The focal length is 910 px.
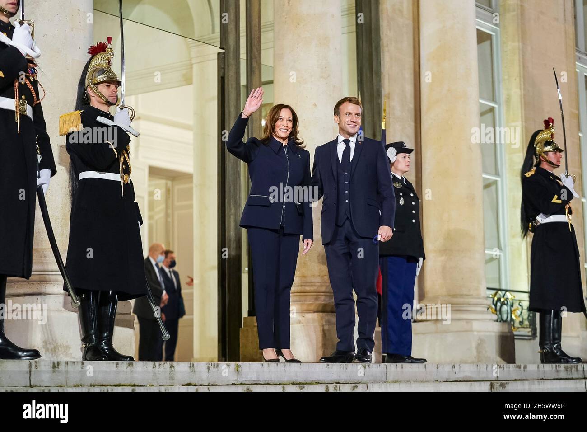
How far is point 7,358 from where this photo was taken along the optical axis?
469cm

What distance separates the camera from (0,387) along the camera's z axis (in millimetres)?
4281

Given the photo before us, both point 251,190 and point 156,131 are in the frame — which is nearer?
point 251,190

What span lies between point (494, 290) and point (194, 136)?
4.55m

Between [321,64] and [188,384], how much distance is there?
4274mm

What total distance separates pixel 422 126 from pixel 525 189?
1960mm

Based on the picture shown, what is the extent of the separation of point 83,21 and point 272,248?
81.4 inches

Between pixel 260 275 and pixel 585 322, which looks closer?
pixel 260 275

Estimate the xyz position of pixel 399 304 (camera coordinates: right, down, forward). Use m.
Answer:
(0.84, 0.70, 7.25)

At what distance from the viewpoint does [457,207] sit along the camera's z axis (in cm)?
993

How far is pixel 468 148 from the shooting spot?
991cm

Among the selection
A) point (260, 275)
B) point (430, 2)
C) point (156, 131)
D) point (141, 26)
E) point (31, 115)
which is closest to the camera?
point (31, 115)

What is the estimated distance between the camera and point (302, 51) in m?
8.43

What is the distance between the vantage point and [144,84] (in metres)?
13.7

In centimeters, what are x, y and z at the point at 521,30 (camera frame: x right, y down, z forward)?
(326, -265, 1302)

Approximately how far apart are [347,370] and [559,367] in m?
2.72

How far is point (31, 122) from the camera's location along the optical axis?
513 centimetres

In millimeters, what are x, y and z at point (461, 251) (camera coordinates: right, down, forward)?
(1825, 390, 9883)

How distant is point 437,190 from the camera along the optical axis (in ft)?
33.0

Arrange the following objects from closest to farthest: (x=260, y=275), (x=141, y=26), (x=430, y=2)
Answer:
(x=260, y=275) → (x=430, y=2) → (x=141, y=26)

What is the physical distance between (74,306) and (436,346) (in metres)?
5.23
